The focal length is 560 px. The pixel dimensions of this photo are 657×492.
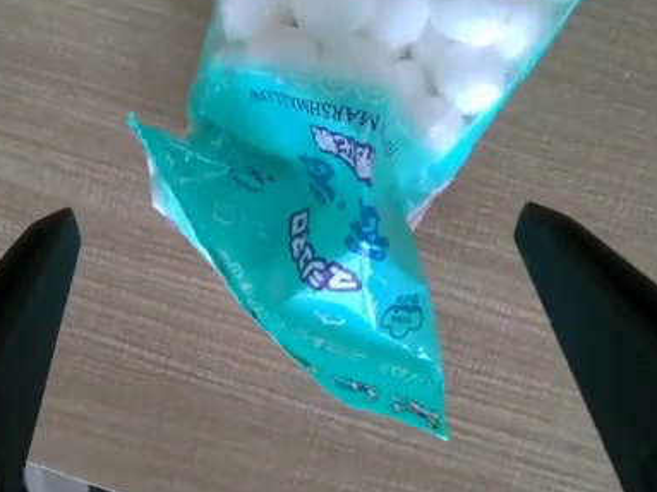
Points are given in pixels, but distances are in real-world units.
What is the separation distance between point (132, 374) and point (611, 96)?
0.752 feet

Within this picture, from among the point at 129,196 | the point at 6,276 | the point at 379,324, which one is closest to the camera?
the point at 6,276

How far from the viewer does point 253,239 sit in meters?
0.179

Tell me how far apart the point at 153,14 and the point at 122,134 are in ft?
0.169

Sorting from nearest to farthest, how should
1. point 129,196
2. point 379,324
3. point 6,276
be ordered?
point 6,276 < point 379,324 < point 129,196

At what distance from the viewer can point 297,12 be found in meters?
0.185

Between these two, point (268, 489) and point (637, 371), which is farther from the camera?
point (268, 489)

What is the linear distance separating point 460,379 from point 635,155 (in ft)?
0.369

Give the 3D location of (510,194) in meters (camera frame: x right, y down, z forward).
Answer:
(0.072, -0.021, 0.239)

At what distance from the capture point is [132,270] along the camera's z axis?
0.775ft

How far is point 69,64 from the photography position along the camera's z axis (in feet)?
0.743

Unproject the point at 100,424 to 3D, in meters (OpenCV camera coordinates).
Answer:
(-0.102, 0.080, 0.238)

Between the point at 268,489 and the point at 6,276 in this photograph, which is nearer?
the point at 6,276

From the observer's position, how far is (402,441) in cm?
23.9

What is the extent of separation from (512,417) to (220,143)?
0.161m

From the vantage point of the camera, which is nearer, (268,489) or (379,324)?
(379,324)

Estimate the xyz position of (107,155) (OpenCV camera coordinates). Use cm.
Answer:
(-9.6, -3.9, 23.1)

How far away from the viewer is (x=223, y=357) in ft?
0.784

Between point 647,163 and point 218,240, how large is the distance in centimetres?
17.4

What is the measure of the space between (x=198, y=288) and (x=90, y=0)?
0.427ft

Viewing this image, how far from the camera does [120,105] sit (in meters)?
0.229

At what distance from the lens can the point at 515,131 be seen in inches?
9.36

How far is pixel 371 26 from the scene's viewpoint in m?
0.190
